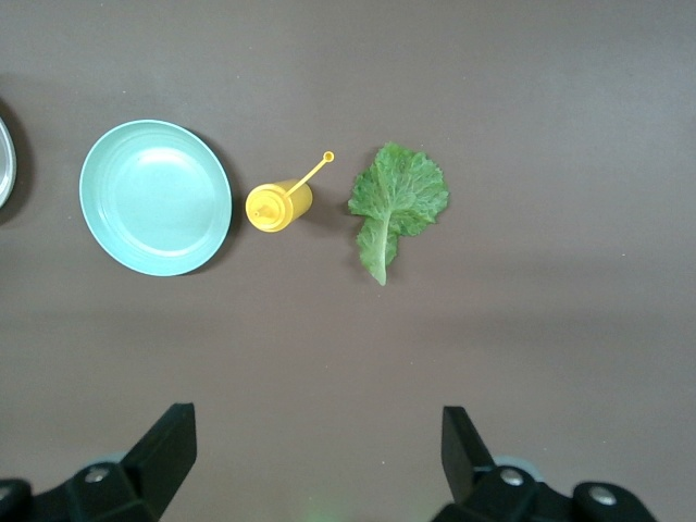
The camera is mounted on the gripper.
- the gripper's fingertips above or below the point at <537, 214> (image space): below
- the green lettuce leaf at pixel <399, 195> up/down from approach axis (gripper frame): up 10.1 centimeters
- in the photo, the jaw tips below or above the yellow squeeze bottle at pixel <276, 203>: below
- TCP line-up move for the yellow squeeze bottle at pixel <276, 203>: left 5.7 centimeters, then up 8.8 centimeters
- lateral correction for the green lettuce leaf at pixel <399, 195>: right 7.5 centimeters
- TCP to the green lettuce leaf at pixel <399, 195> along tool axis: 37.3 centimeters
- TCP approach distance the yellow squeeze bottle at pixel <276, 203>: 24.8 centimeters
